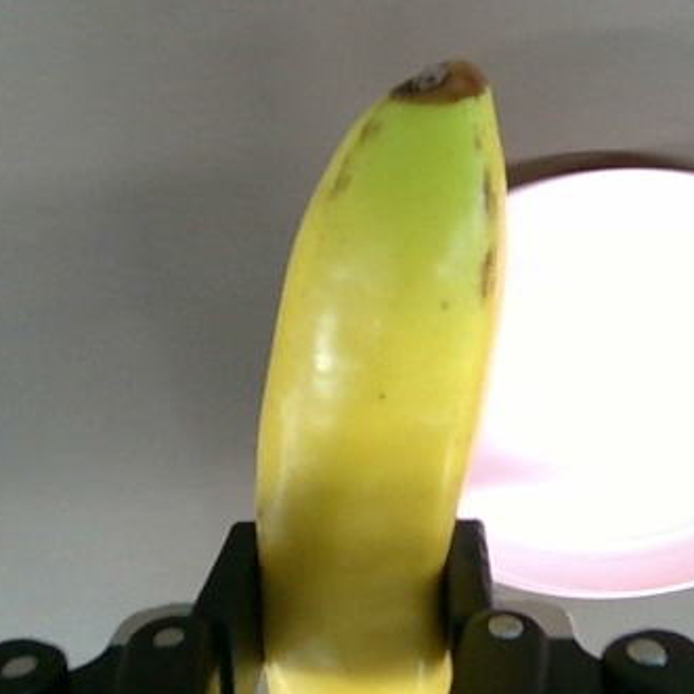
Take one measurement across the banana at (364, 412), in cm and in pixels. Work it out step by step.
Real span ≈ 3.5 cm
Edges: (265, 400), (475, 427)
Span in the image = √((475 − 265)² + (427 − 400)²) = 212 px
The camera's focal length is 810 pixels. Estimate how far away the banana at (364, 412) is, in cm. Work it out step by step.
Distance from the camera = focal length × real span / span in the image = 810 × 3.5 / 212 = 13.4 cm
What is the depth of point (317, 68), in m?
0.268
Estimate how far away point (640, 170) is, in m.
0.262
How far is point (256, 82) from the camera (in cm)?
27.2
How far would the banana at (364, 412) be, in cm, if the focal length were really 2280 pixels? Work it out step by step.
Distance from the camera = focal length × real span / span in the image = 2280 × 3.5 / 212 = 37.6 cm
